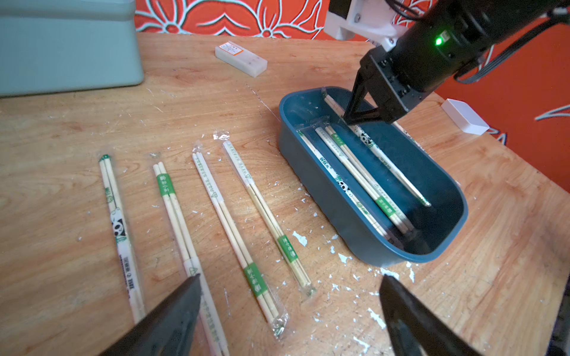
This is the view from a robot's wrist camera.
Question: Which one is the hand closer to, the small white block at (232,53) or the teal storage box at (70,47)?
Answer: the teal storage box

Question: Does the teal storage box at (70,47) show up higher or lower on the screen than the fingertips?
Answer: higher

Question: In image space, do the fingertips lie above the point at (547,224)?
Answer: no

